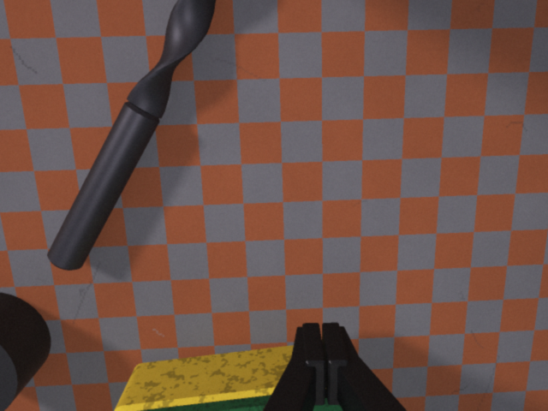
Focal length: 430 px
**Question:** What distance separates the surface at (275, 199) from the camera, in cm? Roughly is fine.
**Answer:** 13 centimeters.

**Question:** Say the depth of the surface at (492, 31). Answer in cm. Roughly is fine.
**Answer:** 12 centimeters.

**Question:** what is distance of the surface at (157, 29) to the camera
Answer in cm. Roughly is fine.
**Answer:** 12 centimeters.

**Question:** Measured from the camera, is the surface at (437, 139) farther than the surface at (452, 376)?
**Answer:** No.

